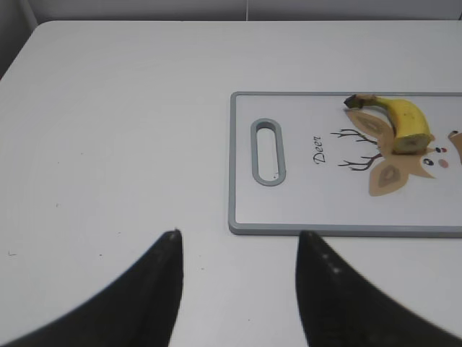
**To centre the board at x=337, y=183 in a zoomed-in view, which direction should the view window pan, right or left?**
Right

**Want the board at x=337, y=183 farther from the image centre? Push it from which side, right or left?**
Left

